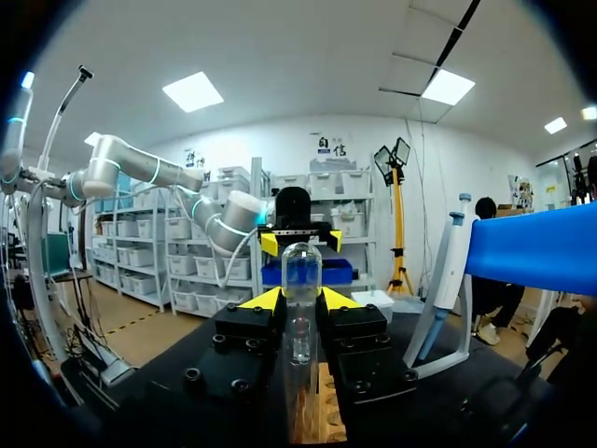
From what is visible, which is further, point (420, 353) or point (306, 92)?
point (306, 92)

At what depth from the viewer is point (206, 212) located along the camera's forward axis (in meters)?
0.557

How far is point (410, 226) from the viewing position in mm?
2231

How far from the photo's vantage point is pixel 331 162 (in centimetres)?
238.5

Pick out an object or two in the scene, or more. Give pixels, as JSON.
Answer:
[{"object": "test tube", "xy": [300, 273]}]

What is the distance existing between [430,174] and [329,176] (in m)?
1.591

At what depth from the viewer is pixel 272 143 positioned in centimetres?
247.8

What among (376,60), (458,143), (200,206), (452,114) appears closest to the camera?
(200,206)

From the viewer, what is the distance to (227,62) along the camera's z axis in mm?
1366

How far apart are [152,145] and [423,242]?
4.664 m

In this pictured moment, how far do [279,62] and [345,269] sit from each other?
2098 mm

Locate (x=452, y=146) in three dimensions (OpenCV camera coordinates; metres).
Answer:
(2.396, -1.156, 2.296)

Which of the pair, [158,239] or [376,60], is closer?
[376,60]

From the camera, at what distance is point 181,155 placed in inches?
102.86

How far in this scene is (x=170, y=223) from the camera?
186.7 cm

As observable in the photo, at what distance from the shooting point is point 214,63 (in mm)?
1349

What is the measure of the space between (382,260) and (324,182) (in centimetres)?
119.4

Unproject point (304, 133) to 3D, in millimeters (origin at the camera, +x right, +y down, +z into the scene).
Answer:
(30, -1127, 2455)
